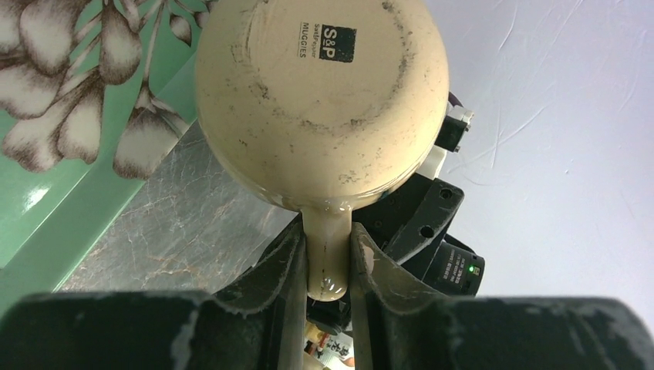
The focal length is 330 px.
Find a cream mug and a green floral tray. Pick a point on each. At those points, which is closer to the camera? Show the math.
Cream mug: at (323, 81), depth ~ 10.5 cm
Green floral tray: at (99, 103), depth ~ 12.9 cm
Comparison: 10.5 < 12.9
Answer: cream mug
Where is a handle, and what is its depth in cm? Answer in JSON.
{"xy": [328, 225], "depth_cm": 12.3}
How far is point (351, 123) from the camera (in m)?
0.105
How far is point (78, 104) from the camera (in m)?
0.122
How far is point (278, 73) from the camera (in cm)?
10.5
